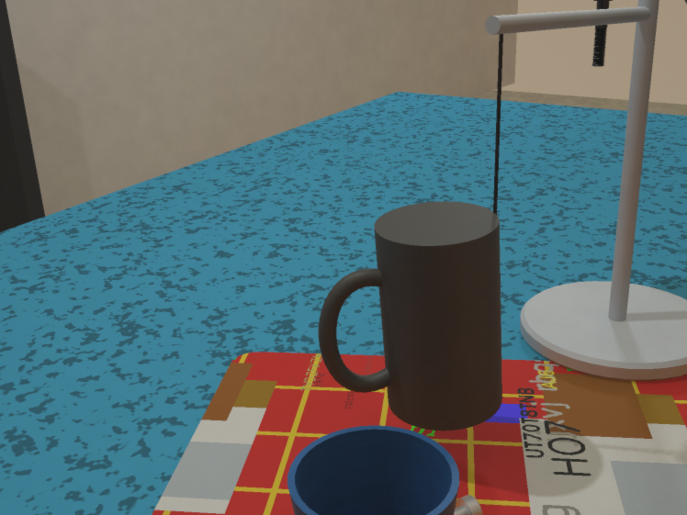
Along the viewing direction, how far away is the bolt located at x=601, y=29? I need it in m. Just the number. 0.652
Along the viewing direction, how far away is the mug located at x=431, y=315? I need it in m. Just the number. 0.419
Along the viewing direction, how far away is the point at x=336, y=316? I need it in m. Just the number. 0.438
